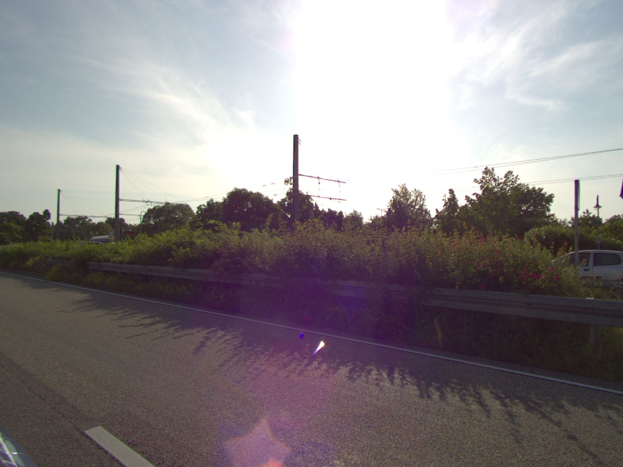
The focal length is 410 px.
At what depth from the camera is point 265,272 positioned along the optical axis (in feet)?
28.5

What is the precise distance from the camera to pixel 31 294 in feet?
39.7

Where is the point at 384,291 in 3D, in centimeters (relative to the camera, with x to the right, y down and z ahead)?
(125, 95, 686)

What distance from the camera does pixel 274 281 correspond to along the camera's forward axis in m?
8.66

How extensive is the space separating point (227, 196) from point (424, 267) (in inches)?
1875

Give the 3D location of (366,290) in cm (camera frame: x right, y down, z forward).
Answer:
(95, 96, 697)

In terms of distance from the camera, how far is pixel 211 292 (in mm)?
9991

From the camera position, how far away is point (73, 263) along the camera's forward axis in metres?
15.7

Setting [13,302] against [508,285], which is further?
[13,302]

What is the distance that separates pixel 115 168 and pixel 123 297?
45.0 meters

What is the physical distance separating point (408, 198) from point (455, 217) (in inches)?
344

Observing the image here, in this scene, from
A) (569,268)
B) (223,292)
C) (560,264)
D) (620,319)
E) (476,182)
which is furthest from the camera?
(476,182)

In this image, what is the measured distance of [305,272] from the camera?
25.6 feet

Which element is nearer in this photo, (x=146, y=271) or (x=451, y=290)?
(x=451, y=290)

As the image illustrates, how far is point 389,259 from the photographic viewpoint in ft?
23.3

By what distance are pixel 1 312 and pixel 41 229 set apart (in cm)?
7132

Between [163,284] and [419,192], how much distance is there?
55.3m

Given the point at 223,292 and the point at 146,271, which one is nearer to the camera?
the point at 223,292

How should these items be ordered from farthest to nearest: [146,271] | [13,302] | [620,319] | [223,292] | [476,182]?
[476,182]
[146,271]
[13,302]
[223,292]
[620,319]

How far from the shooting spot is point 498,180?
173ft

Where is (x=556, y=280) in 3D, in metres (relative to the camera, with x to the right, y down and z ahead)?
(3.58, 0.67, 5.85)

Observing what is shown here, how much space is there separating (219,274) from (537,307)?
6.32 metres

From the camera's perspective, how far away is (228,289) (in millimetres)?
10233
